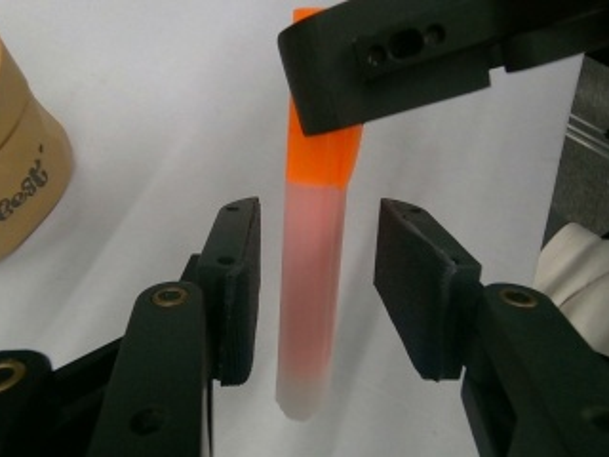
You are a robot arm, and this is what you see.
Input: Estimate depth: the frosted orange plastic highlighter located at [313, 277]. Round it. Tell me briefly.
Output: About 11 cm.
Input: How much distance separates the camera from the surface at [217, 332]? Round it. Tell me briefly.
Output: Approximately 8 cm.
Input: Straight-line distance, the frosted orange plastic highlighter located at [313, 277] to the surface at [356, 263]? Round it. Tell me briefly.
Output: Estimated: 11 cm.
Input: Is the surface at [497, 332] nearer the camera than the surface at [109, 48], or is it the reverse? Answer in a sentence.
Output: The nearer one is the surface at [497, 332].
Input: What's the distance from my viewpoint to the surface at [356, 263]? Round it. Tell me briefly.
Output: Depth: 22 cm.
